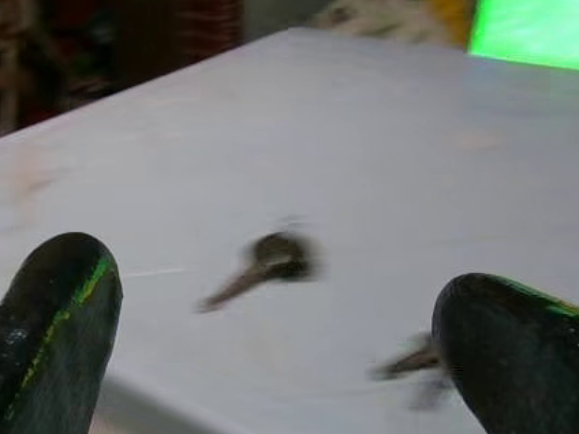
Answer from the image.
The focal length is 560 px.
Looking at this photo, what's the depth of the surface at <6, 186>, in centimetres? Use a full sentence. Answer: The surface at <6, 186> lies at roughly 42.1cm from the camera.
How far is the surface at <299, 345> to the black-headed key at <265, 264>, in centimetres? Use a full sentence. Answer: The estimated distance from the black-headed key at <265, 264> to the surface at <299, 345> is 6.3cm.
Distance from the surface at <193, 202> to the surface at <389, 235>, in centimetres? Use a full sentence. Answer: The estimated distance from the surface at <193, 202> to the surface at <389, 235> is 13.9cm.
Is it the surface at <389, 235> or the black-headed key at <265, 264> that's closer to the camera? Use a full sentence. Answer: In the comparison between the surface at <389, 235> and the black-headed key at <265, 264>, the closer to the camera is the black-headed key at <265, 264>.
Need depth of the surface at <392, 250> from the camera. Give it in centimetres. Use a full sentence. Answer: As far as I can tell, the surface at <392, 250> is 34.8cm from the camera.
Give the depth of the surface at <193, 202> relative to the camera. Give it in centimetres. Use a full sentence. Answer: The camera is separated from the surface at <193, 202> by 39.8cm.
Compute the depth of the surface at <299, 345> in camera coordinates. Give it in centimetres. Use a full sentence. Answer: Seen from the camera, the surface at <299, 345> lies at a depth of 26.9cm.
